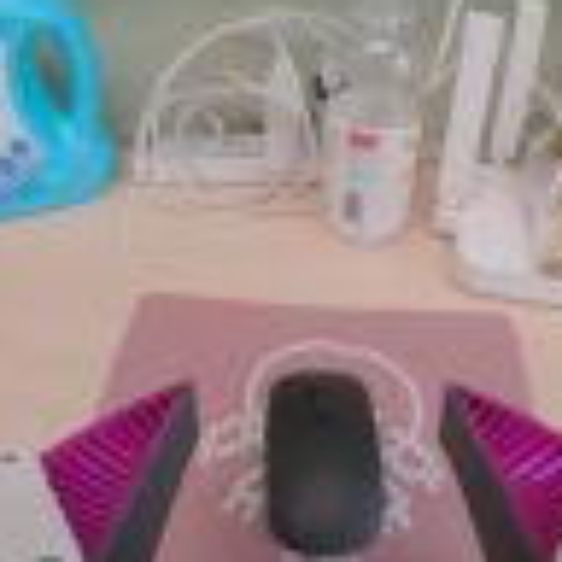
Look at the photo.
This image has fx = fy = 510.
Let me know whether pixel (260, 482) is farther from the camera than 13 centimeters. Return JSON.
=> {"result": true}
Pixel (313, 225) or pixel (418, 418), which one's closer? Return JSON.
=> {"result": "pixel (418, 418)"}
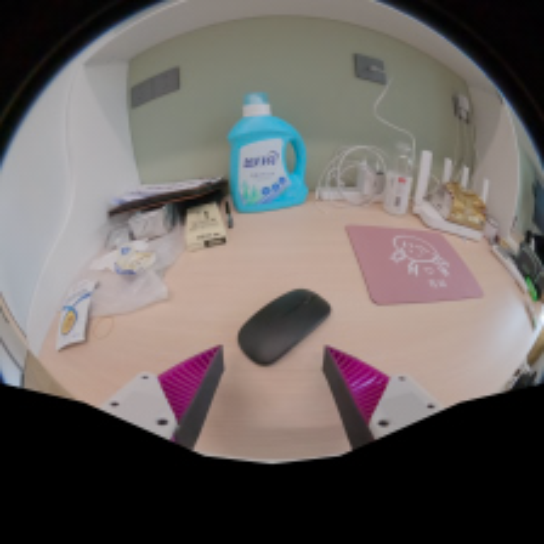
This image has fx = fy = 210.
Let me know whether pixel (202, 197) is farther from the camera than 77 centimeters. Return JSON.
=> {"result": false}
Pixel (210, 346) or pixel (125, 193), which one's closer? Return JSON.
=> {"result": "pixel (210, 346)"}
